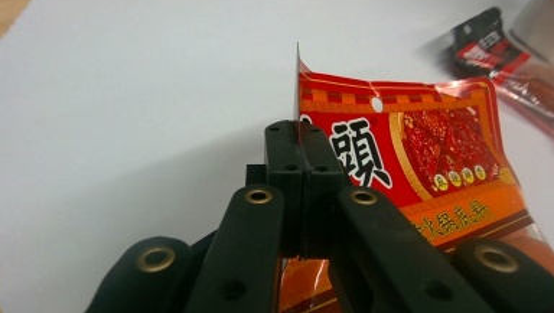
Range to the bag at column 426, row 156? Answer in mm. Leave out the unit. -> 150
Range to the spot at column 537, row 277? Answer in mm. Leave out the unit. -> 54
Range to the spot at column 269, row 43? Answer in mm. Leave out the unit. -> 253
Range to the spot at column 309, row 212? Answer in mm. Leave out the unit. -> 86
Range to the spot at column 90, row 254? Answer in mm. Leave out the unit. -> 137
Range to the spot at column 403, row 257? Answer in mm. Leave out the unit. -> 56
